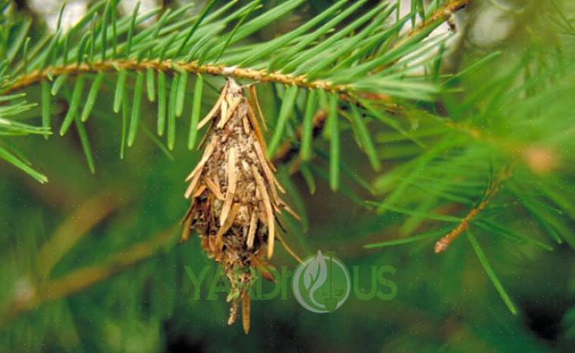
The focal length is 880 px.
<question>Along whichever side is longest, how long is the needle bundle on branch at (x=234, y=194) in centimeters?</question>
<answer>4.5 centimetres</answer>
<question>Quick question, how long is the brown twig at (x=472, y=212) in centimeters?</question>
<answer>2.0 centimetres</answer>
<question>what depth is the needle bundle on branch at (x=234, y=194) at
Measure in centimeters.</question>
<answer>15.4 centimetres</answer>
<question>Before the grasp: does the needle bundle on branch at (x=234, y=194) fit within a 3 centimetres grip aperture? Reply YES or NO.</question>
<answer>YES</answer>
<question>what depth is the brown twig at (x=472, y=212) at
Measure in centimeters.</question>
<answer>16.6 centimetres</answer>
